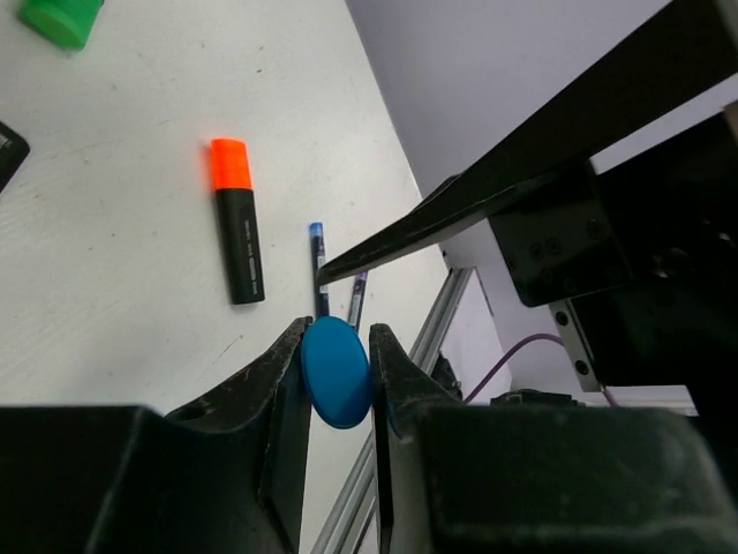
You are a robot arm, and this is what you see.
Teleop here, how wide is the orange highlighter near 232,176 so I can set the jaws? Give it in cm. Approx. 2 centimetres
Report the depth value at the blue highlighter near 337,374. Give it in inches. Approx. 4 inches
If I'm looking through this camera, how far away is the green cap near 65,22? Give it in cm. Approx. 21 centimetres
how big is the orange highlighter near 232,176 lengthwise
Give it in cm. Approx. 10 centimetres
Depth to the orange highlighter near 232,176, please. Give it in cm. Approx. 28 centimetres
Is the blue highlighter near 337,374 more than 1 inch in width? No
